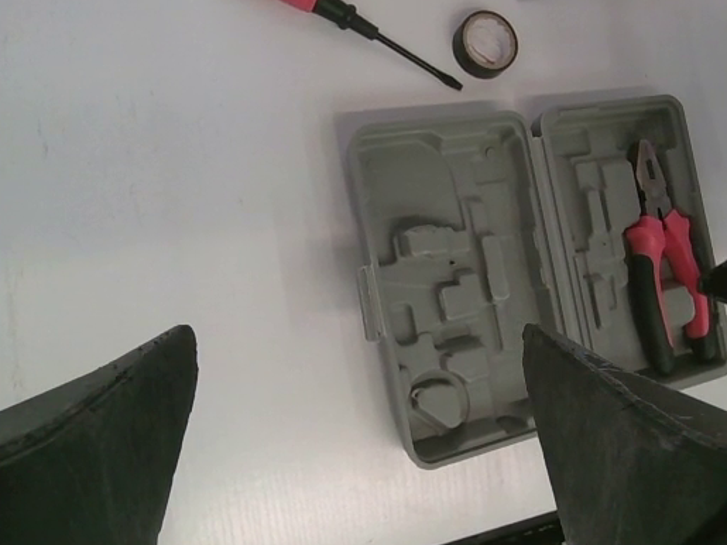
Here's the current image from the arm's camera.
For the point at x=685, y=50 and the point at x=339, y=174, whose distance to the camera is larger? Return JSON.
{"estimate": "point at x=685, y=50"}

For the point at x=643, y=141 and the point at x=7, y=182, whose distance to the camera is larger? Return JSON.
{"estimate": "point at x=643, y=141"}

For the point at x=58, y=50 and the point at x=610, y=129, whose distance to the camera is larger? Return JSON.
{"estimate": "point at x=610, y=129"}

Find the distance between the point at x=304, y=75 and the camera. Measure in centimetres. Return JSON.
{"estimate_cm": 33.1}

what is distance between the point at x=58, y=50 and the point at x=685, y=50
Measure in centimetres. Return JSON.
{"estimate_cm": 43.4}

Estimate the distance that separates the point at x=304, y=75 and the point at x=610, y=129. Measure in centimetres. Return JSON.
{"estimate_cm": 21.4}

